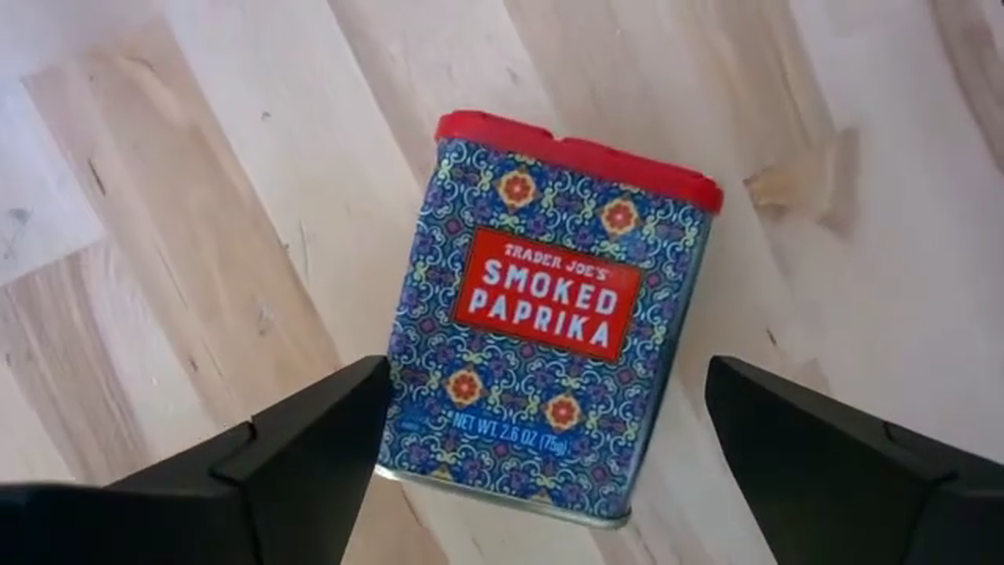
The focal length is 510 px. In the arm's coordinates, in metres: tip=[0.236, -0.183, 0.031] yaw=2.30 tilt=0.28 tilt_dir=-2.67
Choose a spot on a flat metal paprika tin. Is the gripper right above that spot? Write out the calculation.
Flat metal paprika tin: pixel (549, 314)
Going straight down, the gripper lands at: (553, 376)
Offset right in the picture ~ -0.001 m
Offset up in the picture ~ 0.014 m
Picture right, in the arm's axes = (cos(yaw), sin(yaw)) = (cos(2.30), sin(2.30)) = (-0.666, 0.746)
Picture up, in the arm's axes = (-sin(yaw), cos(yaw)) = (-0.746, -0.666)
Move = offset right * picture right + offset up * picture up = -0.001 * (-0.666, 0.746) + 0.014 * (-0.746, -0.666) = (-0.010, -0.010) m
Target = tip + move = (0.236, -0.183) + (-0.010, -0.010) = (0.226, -0.193) m
Length of the move = sqrt((-0.010)**2 + (-0.010)**2) = 0.014 m
Lined up (within 0.02 m)? 0.014 < 0.02, so yes
